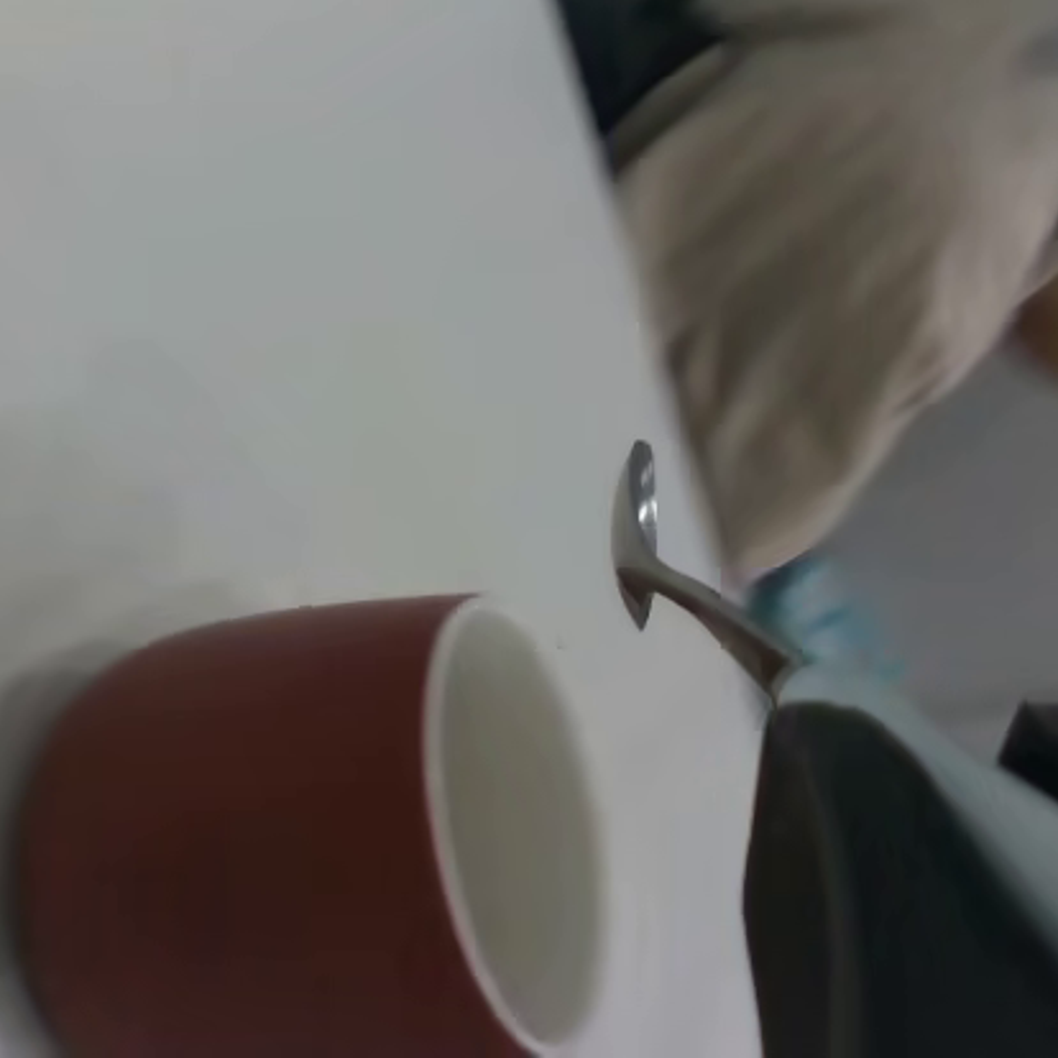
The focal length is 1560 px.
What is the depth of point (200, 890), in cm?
25.8
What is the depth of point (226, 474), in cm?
39.4
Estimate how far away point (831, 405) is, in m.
1.073
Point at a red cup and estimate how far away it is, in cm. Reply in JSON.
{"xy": [307, 826], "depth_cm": 25.2}
